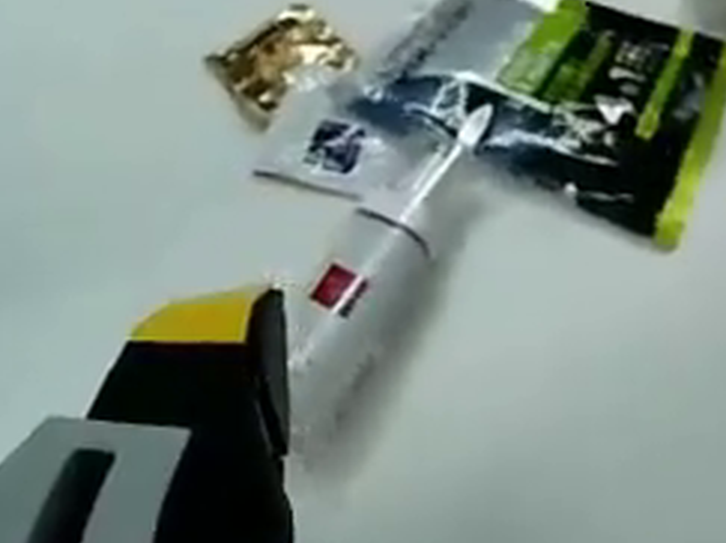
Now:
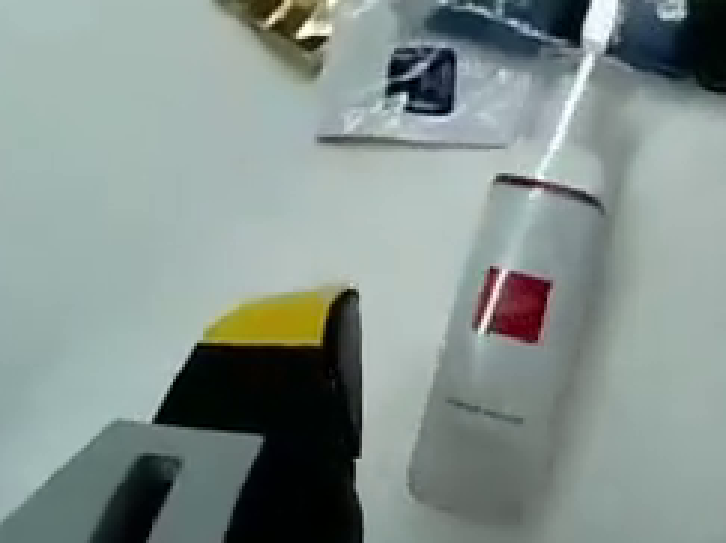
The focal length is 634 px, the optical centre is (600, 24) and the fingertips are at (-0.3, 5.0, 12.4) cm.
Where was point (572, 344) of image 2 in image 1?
[380, 334]
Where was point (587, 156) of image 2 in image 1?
[424, 209]
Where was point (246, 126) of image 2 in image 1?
[202, 165]
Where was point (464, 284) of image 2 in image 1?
[313, 273]
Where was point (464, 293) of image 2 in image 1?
[310, 278]
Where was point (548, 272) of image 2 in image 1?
[367, 275]
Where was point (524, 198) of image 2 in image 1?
[369, 225]
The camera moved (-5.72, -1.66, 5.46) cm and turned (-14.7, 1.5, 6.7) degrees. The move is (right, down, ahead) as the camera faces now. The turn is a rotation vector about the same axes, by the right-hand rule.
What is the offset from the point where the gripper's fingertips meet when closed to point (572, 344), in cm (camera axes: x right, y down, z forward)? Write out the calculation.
In image 1: (380, 334)
Lens distortion: too large to triangulate
Depth ≈ 13.4 cm
Right of the camera ≈ -0.7 cm
Down from the camera ≈ 7.4 cm
From the fingertips = (right, down, depth) - fingertips = (-0.7, 7.4, 13.4) - (-0.3, 5.0, 12.4) = (-0.4, 2.4, 1.0) cm
Between the fingers? no
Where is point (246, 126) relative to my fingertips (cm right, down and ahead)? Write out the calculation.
In image 1: (202, 165)
Lens distortion: too large to triangulate
Depth ≈ 18.0 cm
Right of the camera ≈ -11.5 cm
Down from the camera ≈ 3.3 cm
From the fingertips = (right, down, depth) - fingertips = (-11.5, 3.3, 18.0) - (-0.3, 5.0, 12.4) = (-11.2, -1.7, 5.6) cm
Between the fingers? no
